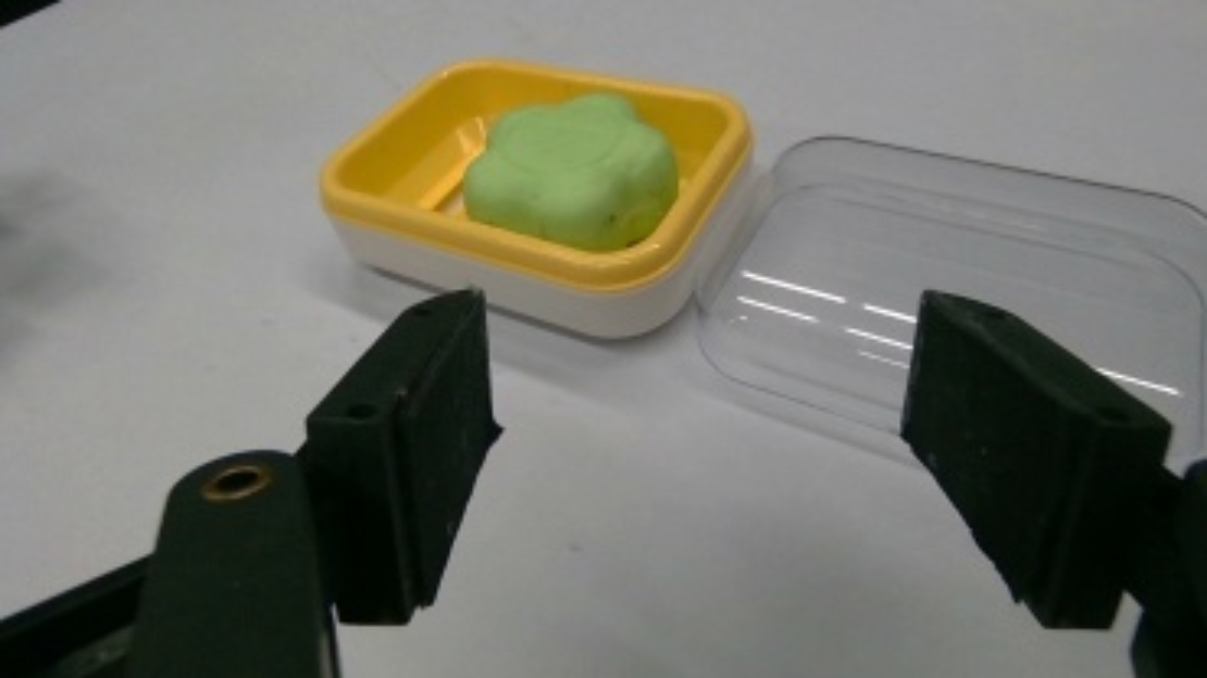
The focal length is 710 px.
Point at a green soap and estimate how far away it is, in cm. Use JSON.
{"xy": [569, 184], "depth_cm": 19.9}
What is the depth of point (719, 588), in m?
0.16
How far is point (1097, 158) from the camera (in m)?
0.25
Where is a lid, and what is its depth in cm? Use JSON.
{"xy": [885, 223], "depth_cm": 23.6}
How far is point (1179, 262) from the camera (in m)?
0.21
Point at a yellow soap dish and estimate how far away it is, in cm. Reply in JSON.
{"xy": [608, 294], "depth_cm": 19.2}
